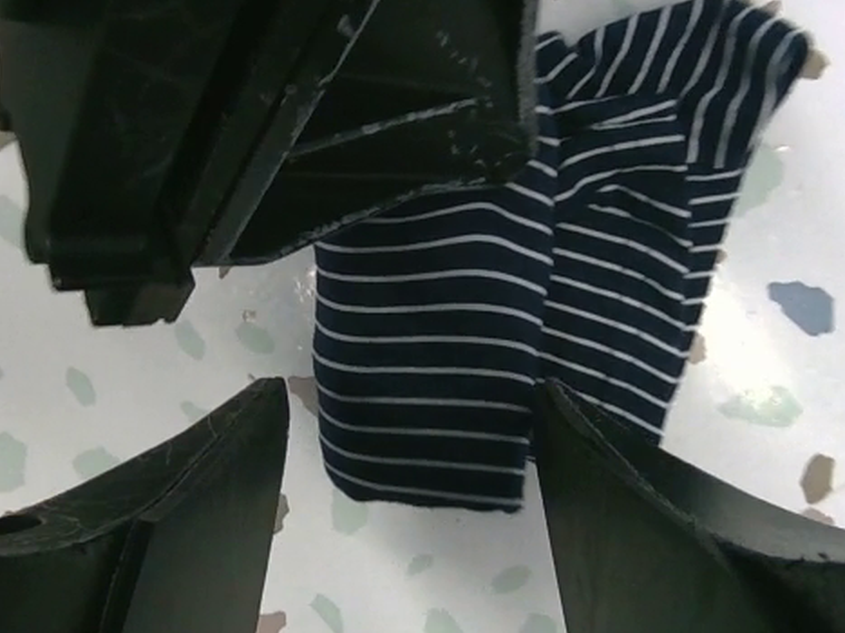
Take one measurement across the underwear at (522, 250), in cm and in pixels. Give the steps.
Real size ≈ 12.0 cm
Endpoints: (422, 505), (613, 22)
Apparent size = √((613 − 422)² + (505 − 22)²) = 519 px
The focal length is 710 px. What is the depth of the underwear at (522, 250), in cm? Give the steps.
Distance = focal length × real size / apparent size = 710 × 12.0 / 519 = 16.4 cm
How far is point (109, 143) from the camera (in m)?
0.07
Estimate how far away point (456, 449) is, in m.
0.15
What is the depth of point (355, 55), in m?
0.10
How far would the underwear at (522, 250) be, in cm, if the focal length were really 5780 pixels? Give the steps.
Distance = focal length × real size / apparent size = 5780 × 12.0 / 519 = 133.6 cm
